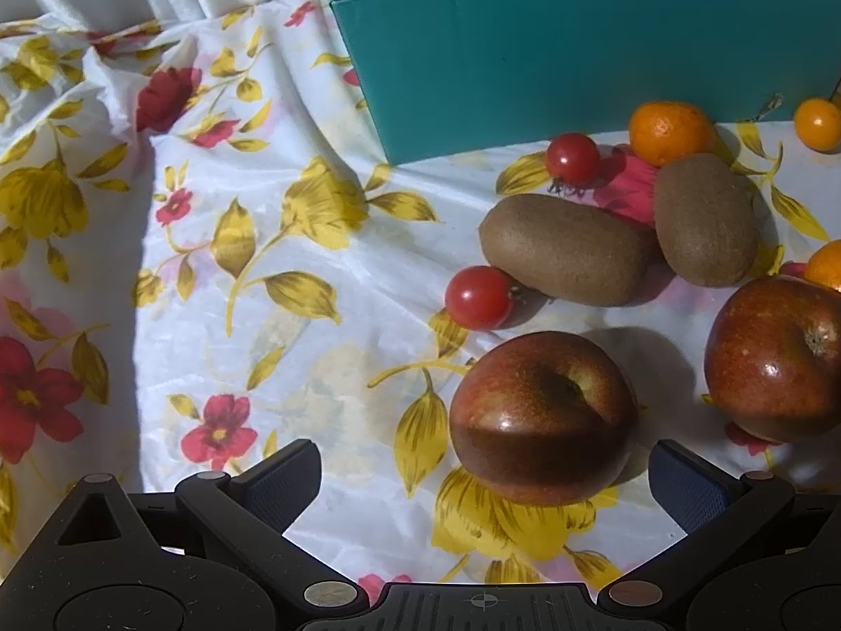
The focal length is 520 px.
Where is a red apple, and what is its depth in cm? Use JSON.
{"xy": [543, 416], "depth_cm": 15.9}
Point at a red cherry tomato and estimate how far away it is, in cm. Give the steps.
Position in the image: (478, 295)
Opposite edges: (445, 297), (511, 297)
Span in the image = 511 - 445 = 66 px
True span ≈ 2.8 cm
Depth = focal length * true span / span in the image = 520 * 2.8 / 66 = 22.1 cm
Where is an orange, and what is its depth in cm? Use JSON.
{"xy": [667, 132], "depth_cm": 22.8}
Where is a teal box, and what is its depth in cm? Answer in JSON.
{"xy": [505, 1], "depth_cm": 18.7}
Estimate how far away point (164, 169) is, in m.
0.30
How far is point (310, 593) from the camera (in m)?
0.06
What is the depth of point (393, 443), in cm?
21.3
